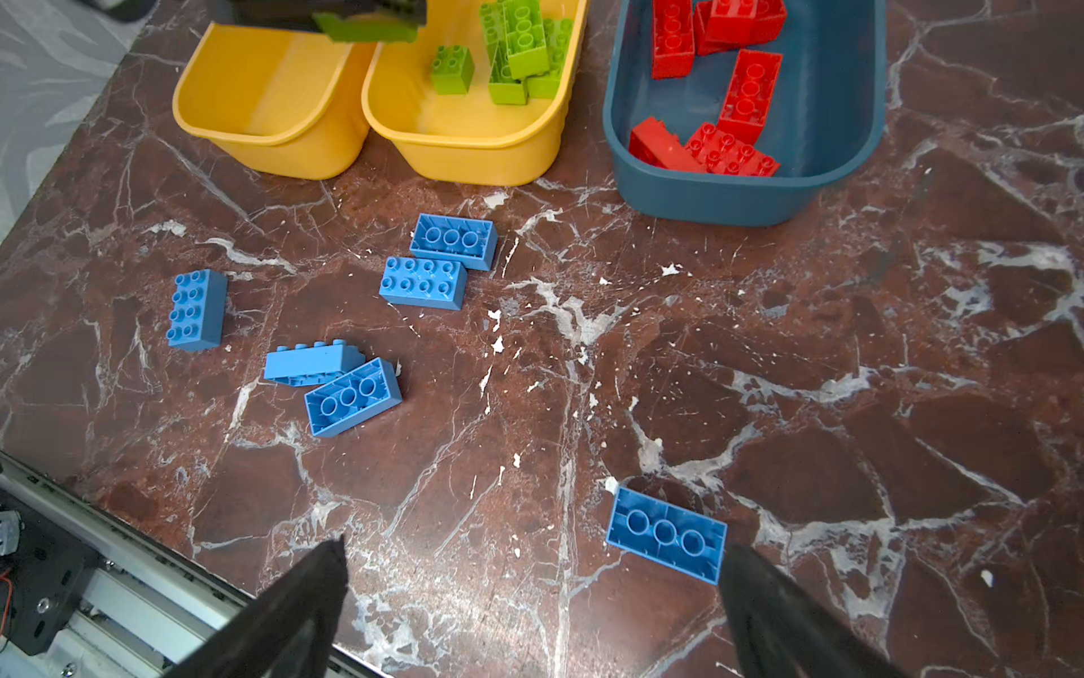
Determine the length of the studs-up brick at 197,312. I need it in millimetres. Leave out the unit.
68
Find the true width of the lime green lego at 453,62. I need it in millimetres. Leave out the unit.
39
Which sits further from the lens, the blue lego at 664,533 or the lime green lego at 453,62?
lime green lego
